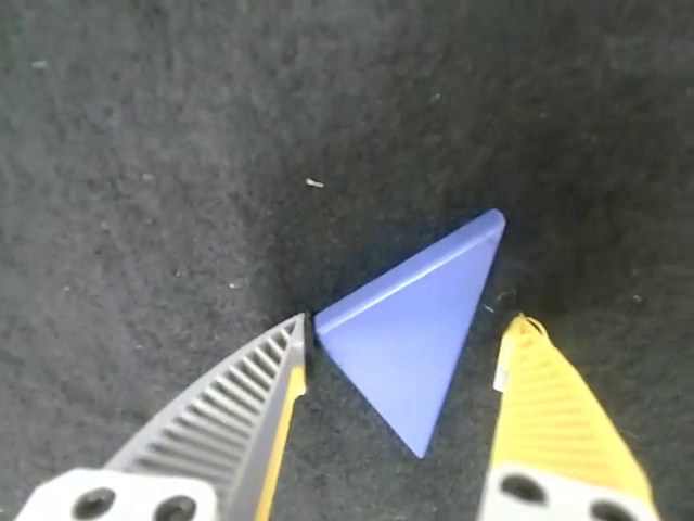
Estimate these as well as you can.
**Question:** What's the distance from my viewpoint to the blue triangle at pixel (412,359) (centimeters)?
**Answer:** 11 cm

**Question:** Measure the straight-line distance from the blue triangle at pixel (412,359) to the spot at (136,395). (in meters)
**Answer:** 0.07 m

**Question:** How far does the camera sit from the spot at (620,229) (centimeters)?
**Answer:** 11 cm

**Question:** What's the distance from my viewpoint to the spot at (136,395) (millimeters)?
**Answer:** 124 mm

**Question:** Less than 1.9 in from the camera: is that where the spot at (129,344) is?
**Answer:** No

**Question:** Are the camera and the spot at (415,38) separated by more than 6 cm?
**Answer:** Yes

